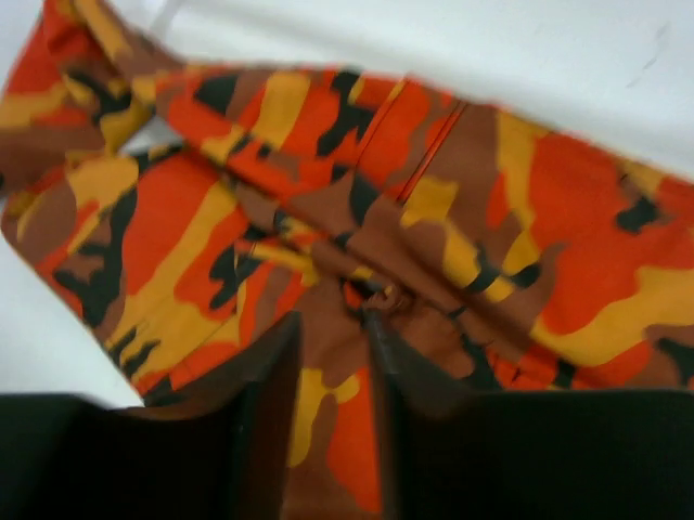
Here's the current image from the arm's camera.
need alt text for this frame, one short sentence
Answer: A crumpled camo garment or cloth lies on a white surface beyond two dark gripper fingers.
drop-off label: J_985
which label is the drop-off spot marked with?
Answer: J_985
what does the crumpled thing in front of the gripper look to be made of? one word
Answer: fabric
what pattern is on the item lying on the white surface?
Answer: orange, yellow, brown and black camouflage
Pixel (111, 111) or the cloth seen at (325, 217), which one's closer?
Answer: cloth seen at (325, 217)
